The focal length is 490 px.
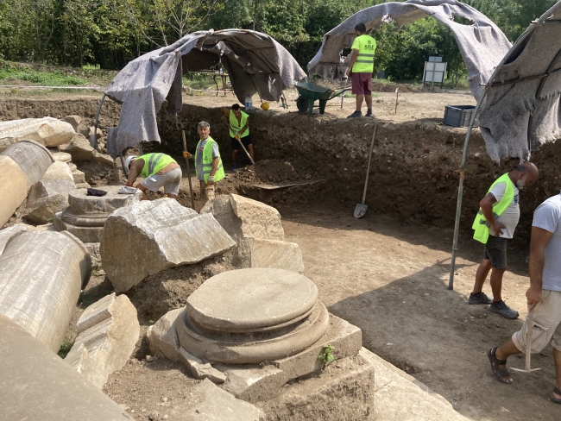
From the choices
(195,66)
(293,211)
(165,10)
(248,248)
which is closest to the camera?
(248,248)

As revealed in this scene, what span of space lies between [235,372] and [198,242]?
1.60 metres

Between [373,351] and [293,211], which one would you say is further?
[293,211]

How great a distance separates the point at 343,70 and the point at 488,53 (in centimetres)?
392

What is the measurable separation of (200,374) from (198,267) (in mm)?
1536

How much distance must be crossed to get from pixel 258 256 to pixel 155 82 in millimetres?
5701

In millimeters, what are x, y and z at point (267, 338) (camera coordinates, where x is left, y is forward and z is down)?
(92, 3361, 880)

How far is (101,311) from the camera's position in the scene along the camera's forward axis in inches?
151

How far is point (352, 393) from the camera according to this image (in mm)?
3592

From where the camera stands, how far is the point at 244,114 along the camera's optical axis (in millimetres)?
11570

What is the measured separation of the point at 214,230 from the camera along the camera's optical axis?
4711mm

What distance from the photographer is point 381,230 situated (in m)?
9.32

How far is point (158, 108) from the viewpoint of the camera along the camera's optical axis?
31.1 feet

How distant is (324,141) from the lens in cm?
1061

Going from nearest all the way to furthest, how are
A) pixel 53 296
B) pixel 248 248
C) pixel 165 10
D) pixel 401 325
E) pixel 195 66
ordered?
pixel 53 296 → pixel 248 248 → pixel 401 325 → pixel 195 66 → pixel 165 10

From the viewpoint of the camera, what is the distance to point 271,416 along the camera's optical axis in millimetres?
3221

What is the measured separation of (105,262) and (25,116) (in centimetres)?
1028

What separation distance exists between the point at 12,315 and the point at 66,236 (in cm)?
159

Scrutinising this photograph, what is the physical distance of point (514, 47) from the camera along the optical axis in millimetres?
5609

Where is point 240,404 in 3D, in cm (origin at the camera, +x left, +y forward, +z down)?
(25, 304, 120)

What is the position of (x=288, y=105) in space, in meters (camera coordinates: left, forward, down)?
(-0.23, 13.51, -2.89)

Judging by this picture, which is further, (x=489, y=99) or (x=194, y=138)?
(x=194, y=138)

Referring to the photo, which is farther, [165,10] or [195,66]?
[165,10]
